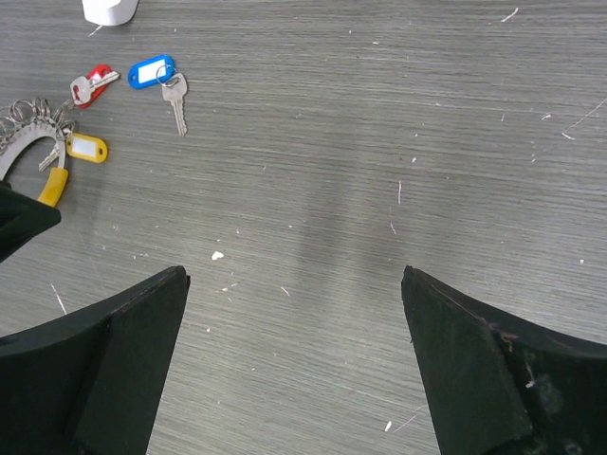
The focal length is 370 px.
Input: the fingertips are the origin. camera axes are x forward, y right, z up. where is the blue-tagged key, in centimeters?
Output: 16.7, -11.9, 15.6
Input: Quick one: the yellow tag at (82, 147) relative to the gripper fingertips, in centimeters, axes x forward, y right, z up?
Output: 19.0, -19.6, 9.5
